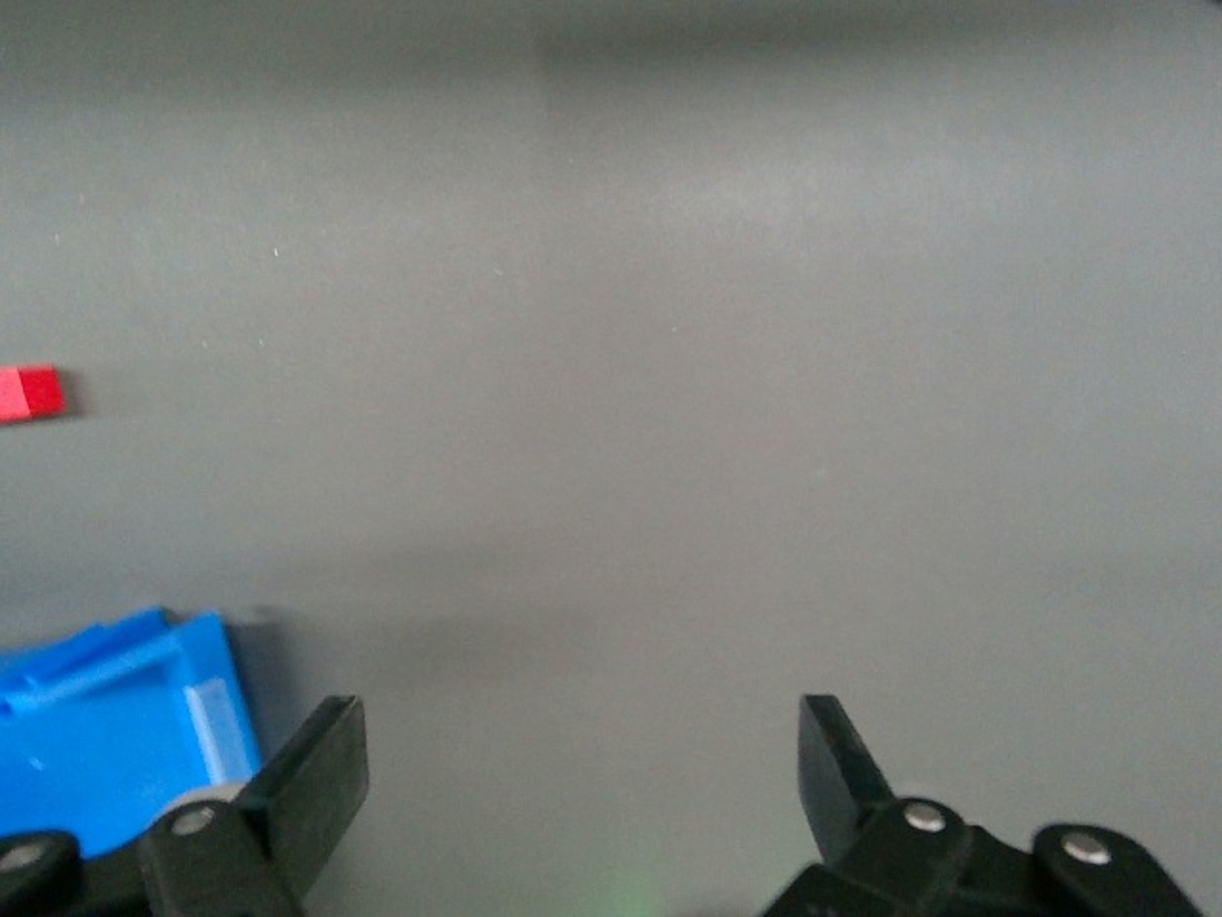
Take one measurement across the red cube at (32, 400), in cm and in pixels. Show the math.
True size ~ 4.0 cm
Endpoints: (31, 367), (34, 419)
Size in the image = sqrt((34 - 31)**2 + (419 - 367)**2) = 52 px
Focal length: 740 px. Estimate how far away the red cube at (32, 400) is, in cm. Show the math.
Depth = focal length * true size / size in the image = 740 * 4.0 / 52 = 56.9 cm
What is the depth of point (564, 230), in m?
0.558
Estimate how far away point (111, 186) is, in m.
0.551
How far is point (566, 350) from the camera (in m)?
0.575
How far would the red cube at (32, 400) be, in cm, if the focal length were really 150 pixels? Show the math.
Depth = focal length * true size / size in the image = 150 * 4.0 / 52 = 11.5 cm
